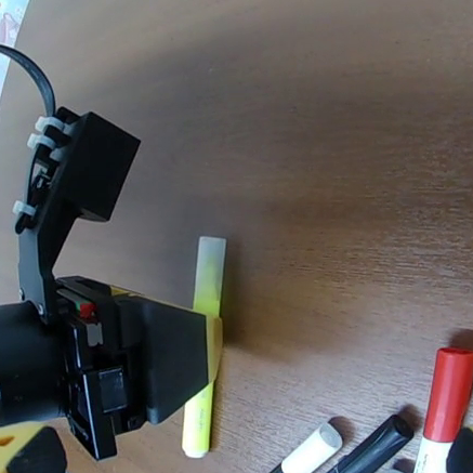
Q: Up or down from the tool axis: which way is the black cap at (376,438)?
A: Down
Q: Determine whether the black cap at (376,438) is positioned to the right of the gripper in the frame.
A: Yes
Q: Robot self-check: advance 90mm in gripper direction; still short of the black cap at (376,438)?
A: No
